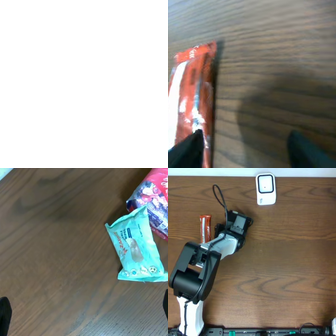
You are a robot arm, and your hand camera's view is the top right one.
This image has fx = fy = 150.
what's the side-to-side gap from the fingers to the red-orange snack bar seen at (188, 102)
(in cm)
Left: 4.7 cm

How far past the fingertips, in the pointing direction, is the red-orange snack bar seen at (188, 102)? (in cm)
3.6 cm

